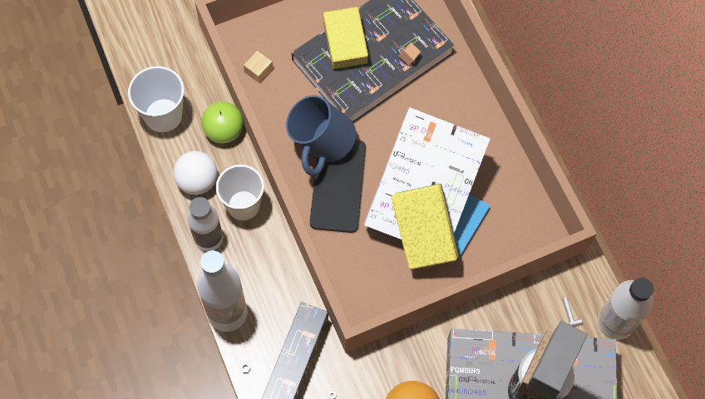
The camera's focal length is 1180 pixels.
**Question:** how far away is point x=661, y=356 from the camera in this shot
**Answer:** 2.51 m

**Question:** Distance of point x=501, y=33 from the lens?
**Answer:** 2.76 m

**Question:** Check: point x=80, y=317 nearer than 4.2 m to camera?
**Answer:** yes

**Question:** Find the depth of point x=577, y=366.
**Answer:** 1.67 m

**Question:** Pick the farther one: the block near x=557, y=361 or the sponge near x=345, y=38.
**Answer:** the sponge

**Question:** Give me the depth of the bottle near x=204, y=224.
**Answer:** 1.70 m

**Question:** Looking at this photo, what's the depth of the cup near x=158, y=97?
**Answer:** 1.87 m

